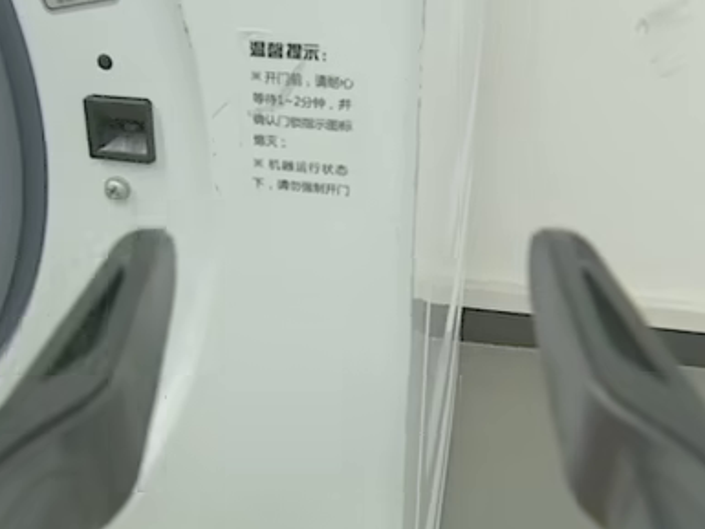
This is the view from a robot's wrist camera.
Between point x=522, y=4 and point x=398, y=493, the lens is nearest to point x=398, y=493.
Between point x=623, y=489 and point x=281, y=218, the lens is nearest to point x=623, y=489.
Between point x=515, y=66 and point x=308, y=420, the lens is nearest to point x=308, y=420.
